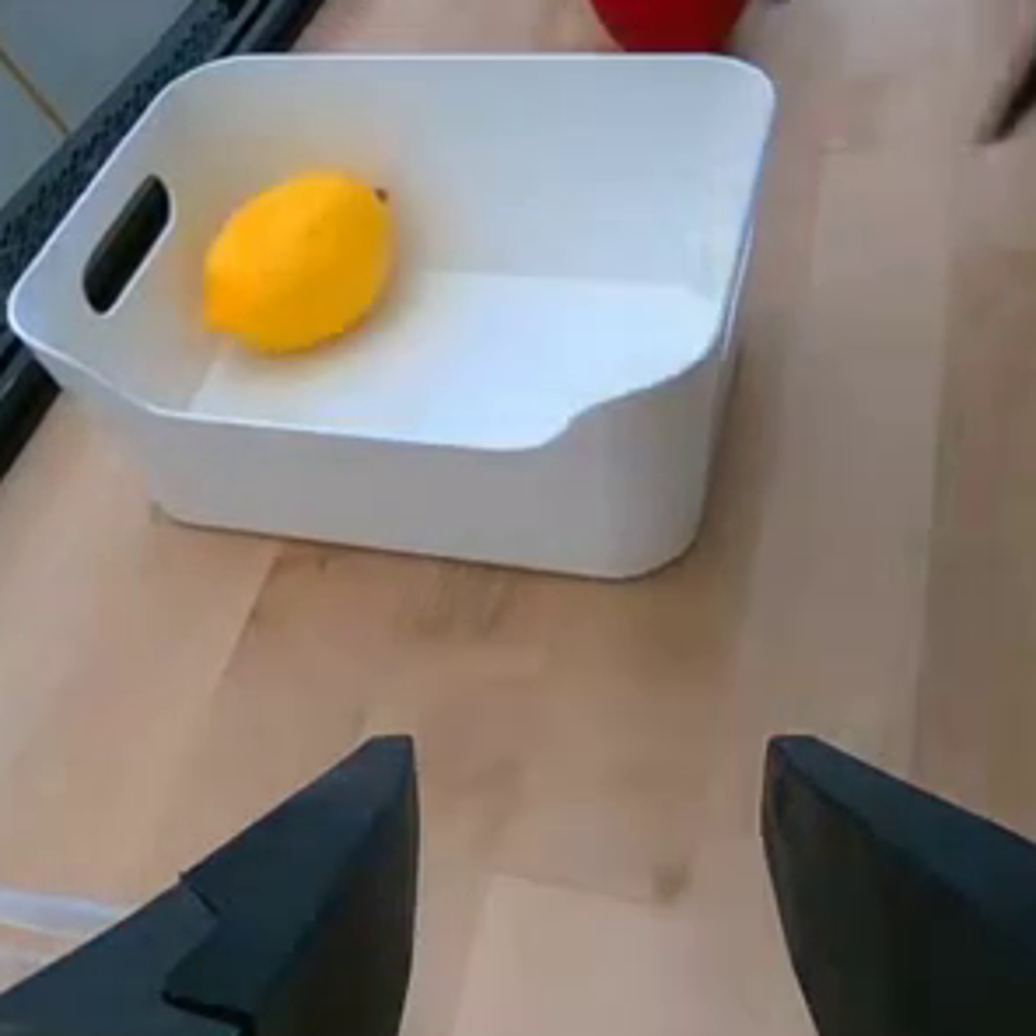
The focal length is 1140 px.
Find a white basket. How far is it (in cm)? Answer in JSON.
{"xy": [663, 425], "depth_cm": 27.1}
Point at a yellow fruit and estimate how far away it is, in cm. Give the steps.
Pixel: (295, 257)
Edge pixels: (201, 266), (397, 266)
Span in the image = 397 - 201 = 196 px
Real span ~ 6.4 cm
Distance = focal length * real span / span in the image = 1140 * 6.4 / 196 = 37.2 cm
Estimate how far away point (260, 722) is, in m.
0.314
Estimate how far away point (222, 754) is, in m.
0.309
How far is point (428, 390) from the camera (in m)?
0.375
